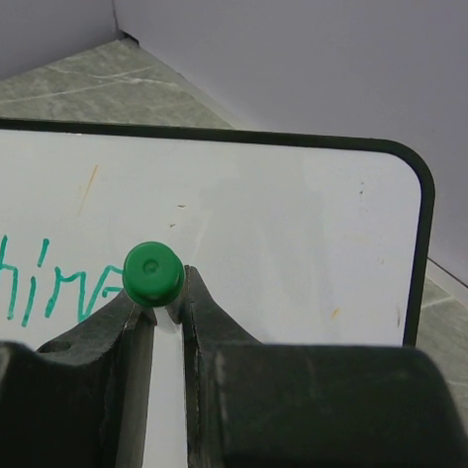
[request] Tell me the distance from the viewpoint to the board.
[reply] 0.207 metres
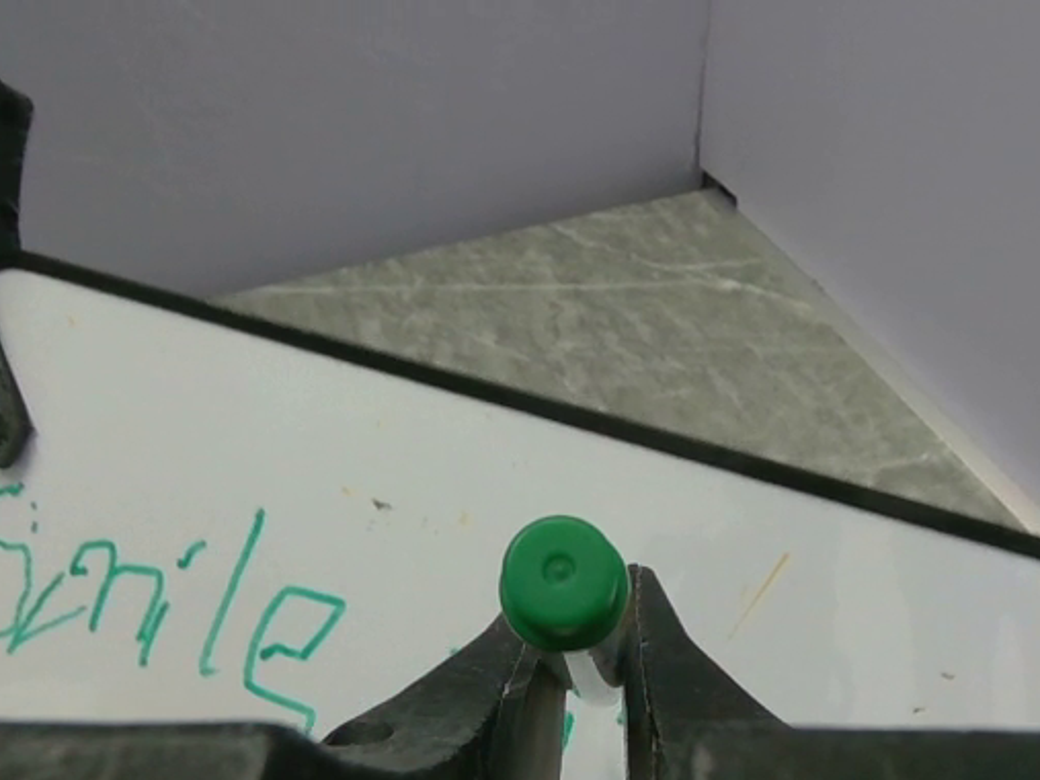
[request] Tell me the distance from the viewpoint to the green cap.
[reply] 0.095 metres
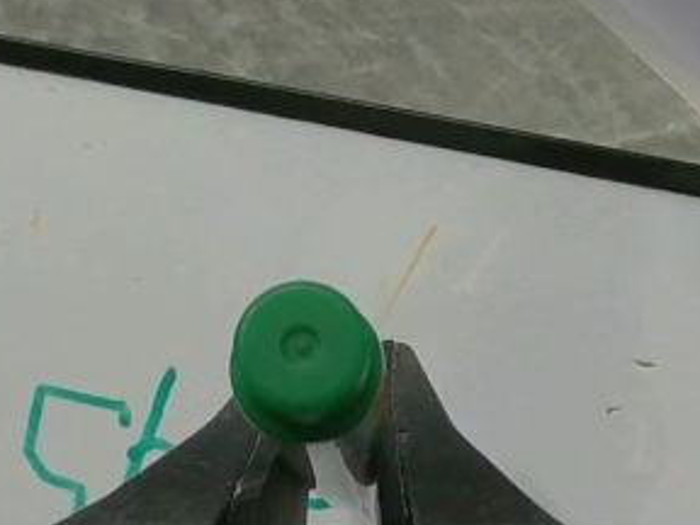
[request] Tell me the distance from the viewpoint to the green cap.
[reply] 0.095 metres
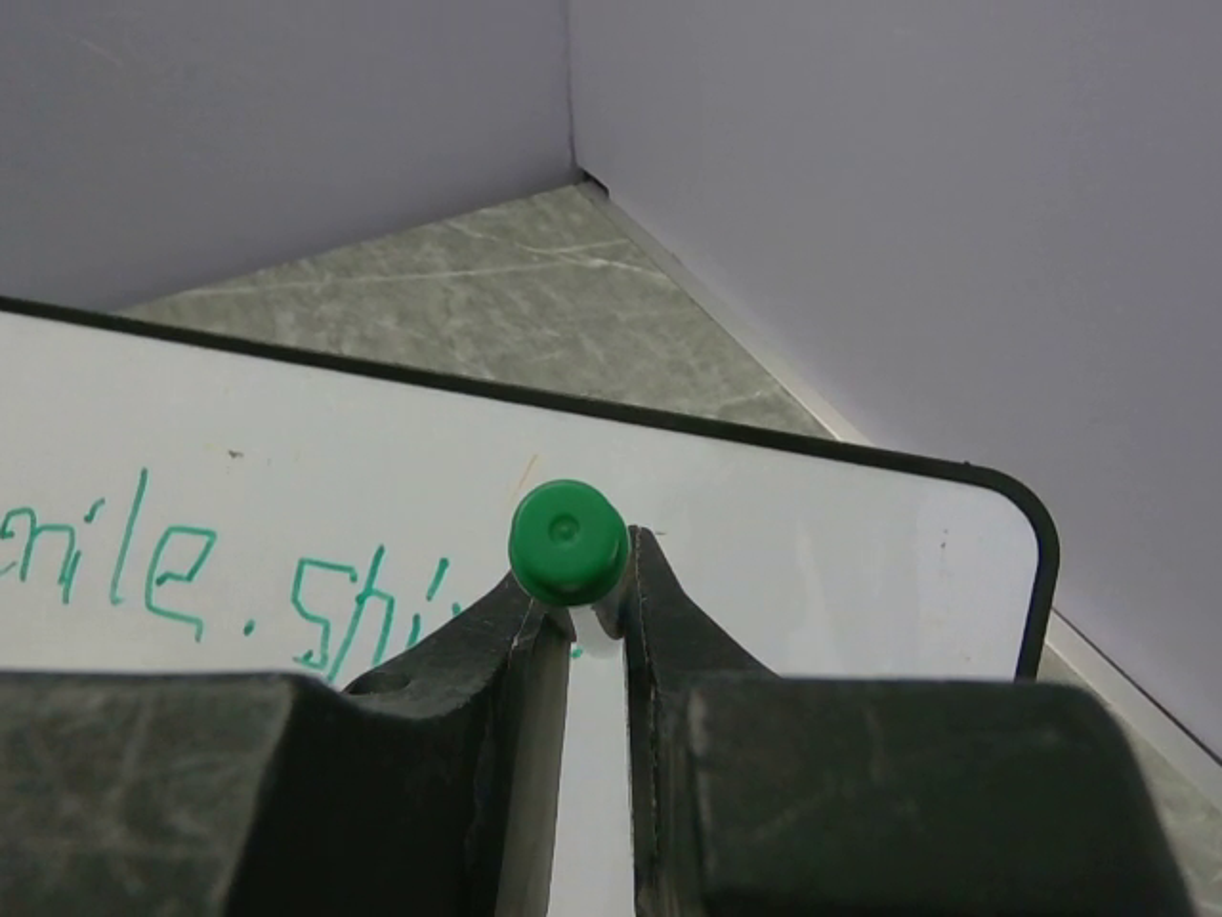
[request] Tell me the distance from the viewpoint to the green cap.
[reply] 0.099 metres
